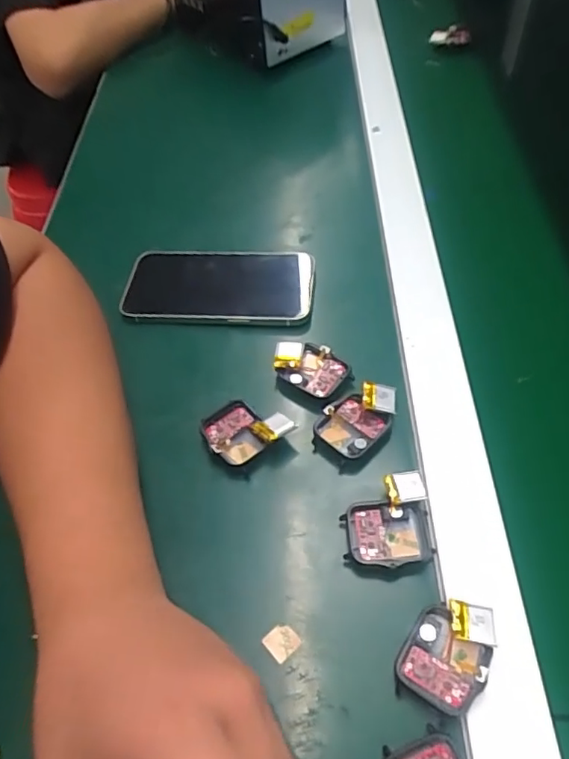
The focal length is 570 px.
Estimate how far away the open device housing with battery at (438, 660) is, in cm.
27.6
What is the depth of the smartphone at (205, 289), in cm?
44.0
